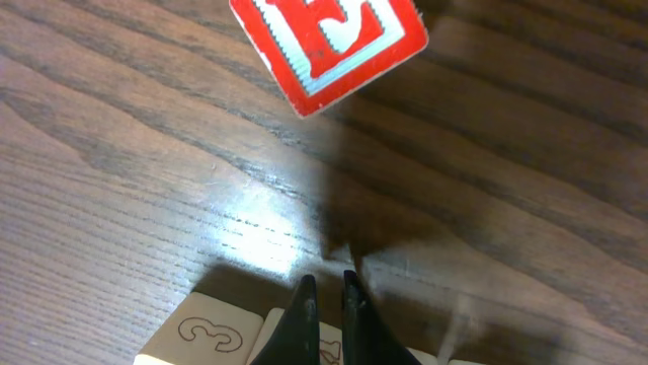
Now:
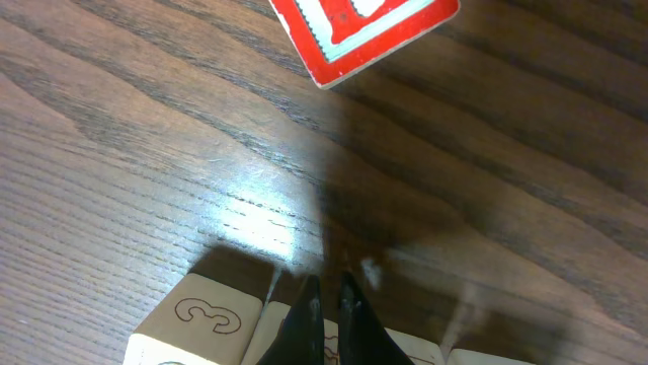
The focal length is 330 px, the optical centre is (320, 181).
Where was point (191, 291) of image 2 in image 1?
[194, 310]
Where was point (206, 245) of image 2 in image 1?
[206, 265]
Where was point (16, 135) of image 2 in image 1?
[25, 166]
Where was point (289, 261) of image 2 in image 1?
[286, 277]
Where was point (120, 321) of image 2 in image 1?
[127, 341]
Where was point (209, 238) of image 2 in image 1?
[208, 258]
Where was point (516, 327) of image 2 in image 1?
[511, 337]
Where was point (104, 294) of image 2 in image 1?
[110, 315]
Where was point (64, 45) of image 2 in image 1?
[67, 80]
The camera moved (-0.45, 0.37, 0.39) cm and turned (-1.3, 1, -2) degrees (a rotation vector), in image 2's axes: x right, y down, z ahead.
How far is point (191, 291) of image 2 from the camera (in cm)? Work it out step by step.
In image 1: (194, 310)
Lens distortion: small
Without the rotation = (194, 310) rotated by (1.3, -1, 2) degrees = (184, 298)
Disparity in x = 184 − 191 = -7 px, too small to triangulate
Estimated depth ≈ 10.6 cm
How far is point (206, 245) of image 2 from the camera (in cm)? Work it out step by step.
In image 1: (206, 265)
Lens distortion: small
Without the rotation = (206, 265) rotated by (1.3, -1, 2) degrees = (197, 253)
Disparity in x = 197 − 206 = -9 px, too small to triangulate
Estimated depth ≈ 11.2 cm
